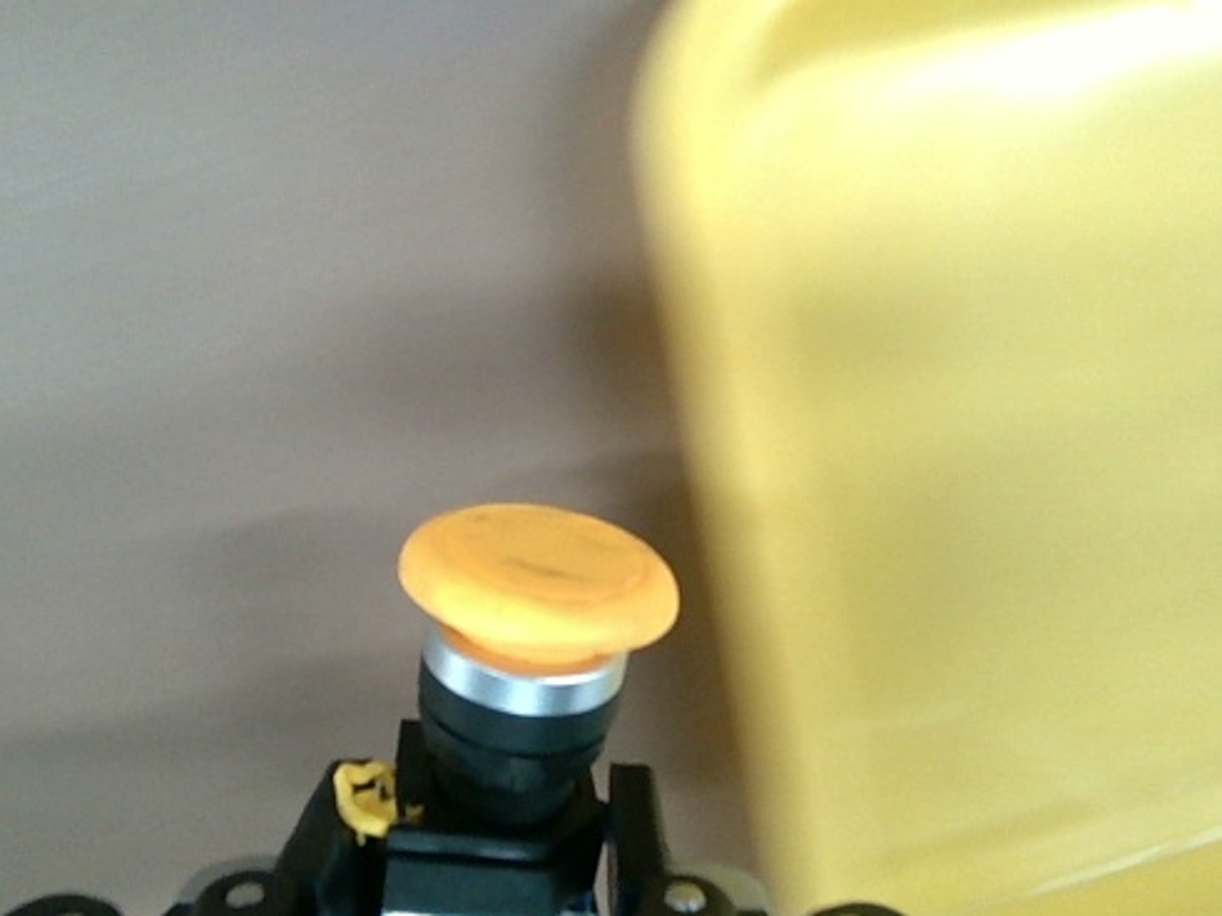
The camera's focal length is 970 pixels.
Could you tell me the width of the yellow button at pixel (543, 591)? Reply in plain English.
I'd estimate 1.5 inches.
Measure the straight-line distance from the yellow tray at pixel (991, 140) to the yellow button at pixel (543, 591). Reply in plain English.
Somewhere around 6.1 inches.
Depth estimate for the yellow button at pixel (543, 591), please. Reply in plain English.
Roughly 5.0 inches from the viewpoint.
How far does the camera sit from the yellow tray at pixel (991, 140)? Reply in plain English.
About 8.2 inches.
